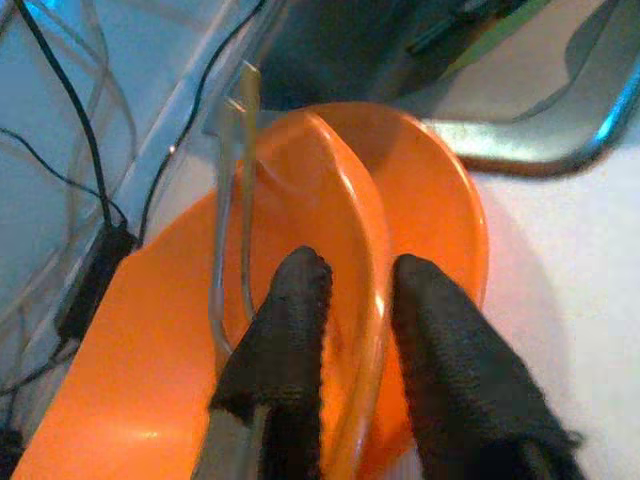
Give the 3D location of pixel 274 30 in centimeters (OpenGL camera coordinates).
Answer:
(-5.5, 23.3, -44.2)

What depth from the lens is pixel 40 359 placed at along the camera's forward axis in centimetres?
47.7

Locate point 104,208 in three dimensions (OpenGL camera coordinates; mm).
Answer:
(-257, 39, -468)

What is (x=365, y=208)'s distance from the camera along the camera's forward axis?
0.11 m

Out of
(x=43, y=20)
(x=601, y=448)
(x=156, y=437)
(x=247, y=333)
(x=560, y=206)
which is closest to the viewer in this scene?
(x=247, y=333)

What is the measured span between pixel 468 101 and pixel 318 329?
0.488 feet

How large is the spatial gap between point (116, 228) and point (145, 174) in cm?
7.6

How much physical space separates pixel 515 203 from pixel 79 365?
0.24 meters

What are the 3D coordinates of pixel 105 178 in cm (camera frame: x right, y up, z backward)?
(-25.5, 7.4, -46.6)

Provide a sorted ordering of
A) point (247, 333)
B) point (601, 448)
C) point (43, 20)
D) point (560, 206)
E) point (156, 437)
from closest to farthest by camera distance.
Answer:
1. point (247, 333)
2. point (601, 448)
3. point (560, 206)
4. point (156, 437)
5. point (43, 20)

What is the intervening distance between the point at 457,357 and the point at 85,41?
50.4 cm

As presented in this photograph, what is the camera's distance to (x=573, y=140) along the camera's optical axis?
0.451ft

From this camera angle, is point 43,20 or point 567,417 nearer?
point 567,417

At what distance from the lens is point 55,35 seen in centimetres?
40.2

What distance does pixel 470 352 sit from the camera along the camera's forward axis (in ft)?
0.21

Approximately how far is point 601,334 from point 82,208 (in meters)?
0.50

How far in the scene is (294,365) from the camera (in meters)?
0.06

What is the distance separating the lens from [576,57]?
0.15m

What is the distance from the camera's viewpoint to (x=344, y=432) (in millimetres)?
77

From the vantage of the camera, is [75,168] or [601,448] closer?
[601,448]

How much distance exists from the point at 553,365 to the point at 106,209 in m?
0.48

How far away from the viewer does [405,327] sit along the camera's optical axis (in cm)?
8.3
